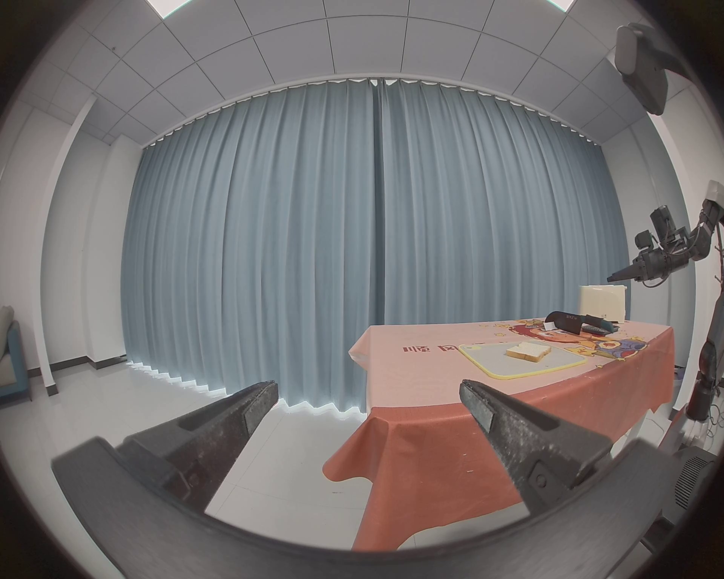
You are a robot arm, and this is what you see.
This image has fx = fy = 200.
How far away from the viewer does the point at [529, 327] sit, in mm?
Approximately 598 millimetres.
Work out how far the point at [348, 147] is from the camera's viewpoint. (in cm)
Depth: 116.0 centimetres.
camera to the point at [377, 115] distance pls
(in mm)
Maybe 1152 millimetres.
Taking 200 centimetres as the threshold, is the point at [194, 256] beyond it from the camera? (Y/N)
N
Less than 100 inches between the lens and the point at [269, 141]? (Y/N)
Y
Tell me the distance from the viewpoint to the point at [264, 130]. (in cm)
118.2 centimetres or so.
